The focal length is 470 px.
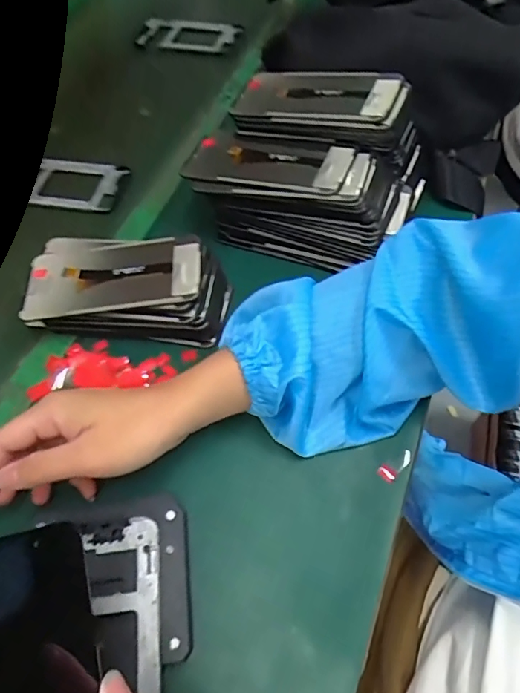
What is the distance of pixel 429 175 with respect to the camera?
1.567 ft

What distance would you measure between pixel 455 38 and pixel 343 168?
186mm

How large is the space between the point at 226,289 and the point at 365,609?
28.1 cm

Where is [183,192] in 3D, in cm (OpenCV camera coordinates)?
(-7.4, -14.9, 45.4)

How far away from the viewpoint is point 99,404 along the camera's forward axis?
312 mm

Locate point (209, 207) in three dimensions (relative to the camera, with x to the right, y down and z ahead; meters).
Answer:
(-0.050, -0.136, 0.458)

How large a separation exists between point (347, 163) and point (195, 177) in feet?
0.456

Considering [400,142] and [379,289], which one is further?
[400,142]

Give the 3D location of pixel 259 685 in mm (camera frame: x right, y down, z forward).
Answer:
(0, 210, 290)

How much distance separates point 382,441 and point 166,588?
0.186 metres

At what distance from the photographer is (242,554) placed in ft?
1.058

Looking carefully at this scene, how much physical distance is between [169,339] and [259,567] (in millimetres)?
202

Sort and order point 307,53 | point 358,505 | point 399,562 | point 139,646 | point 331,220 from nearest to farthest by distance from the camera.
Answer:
1. point 139,646
2. point 358,505
3. point 331,220
4. point 399,562
5. point 307,53

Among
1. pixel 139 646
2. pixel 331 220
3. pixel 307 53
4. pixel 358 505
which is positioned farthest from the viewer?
pixel 307 53

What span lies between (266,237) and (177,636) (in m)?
0.336

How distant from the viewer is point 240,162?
44.3 cm

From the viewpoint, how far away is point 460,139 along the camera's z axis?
18.56 inches

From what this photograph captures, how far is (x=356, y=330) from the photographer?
332mm

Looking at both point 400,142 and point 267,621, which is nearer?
point 267,621

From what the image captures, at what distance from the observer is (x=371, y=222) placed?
40.3 cm

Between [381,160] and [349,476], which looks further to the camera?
[381,160]

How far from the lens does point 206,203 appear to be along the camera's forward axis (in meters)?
0.456

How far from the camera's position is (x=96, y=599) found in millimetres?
311
